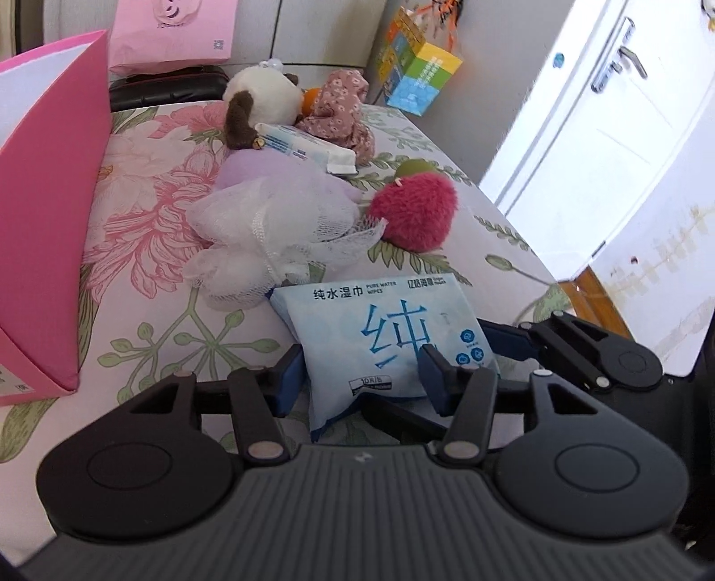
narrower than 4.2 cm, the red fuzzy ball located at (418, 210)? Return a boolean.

false

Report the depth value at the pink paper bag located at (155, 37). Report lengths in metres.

Depth: 0.514 m.

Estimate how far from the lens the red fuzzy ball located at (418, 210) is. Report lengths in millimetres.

It's about 216 mm away.

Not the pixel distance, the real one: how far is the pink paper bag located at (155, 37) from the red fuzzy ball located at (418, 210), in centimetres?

The distance is about 78.9 cm.

